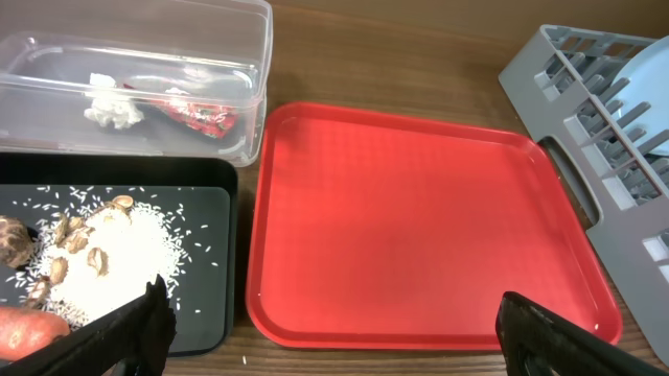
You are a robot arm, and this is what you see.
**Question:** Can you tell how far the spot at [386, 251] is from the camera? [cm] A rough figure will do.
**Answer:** Its depth is about 37 centimetres.

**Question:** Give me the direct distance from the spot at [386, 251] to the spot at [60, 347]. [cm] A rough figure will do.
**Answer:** ~33 centimetres

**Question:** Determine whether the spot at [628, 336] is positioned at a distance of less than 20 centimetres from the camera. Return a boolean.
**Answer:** False

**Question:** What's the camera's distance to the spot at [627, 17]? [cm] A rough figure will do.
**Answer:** Maybe 66 centimetres.

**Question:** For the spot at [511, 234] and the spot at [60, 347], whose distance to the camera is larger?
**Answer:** The spot at [511, 234].

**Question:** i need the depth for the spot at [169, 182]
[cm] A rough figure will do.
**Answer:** It's about 36 centimetres away.

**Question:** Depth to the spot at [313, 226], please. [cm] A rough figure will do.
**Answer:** I'd estimate 37 centimetres.

